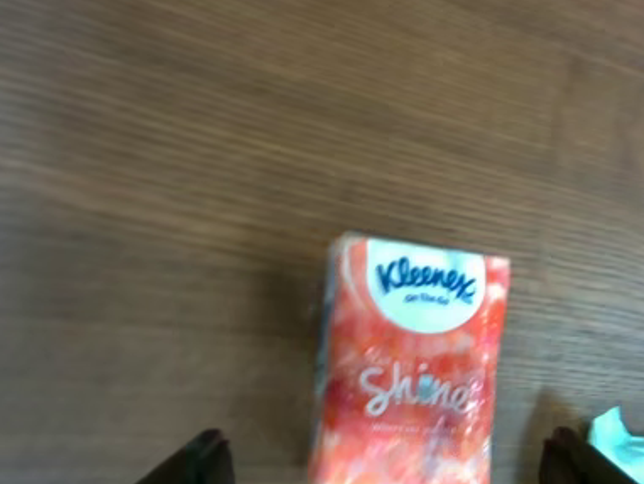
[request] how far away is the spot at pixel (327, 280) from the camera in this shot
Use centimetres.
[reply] Approximately 17.4 centimetres.
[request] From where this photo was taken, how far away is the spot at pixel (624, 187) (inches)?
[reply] Approximately 8.1 inches.
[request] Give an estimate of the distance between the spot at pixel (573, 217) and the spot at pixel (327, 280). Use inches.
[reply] Approximately 3.9 inches.
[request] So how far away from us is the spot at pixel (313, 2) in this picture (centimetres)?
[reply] Approximately 17.6 centimetres.
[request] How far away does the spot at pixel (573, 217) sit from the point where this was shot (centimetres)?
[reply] Approximately 20.0 centimetres.
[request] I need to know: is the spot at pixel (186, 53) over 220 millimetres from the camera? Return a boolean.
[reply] False
